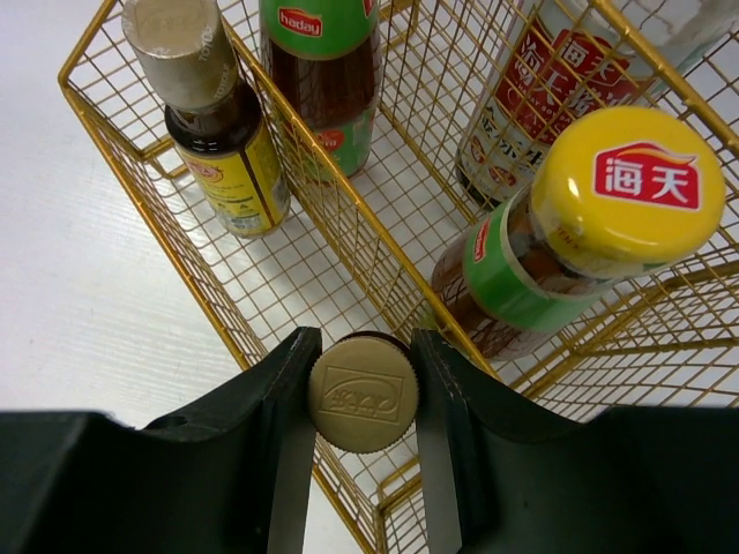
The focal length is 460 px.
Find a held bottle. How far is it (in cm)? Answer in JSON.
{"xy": [364, 398], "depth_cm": 10.4}
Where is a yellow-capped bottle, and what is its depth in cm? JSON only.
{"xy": [577, 221], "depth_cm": 8.2}
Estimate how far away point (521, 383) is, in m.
0.287
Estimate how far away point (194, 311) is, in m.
0.299
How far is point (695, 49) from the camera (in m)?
0.133
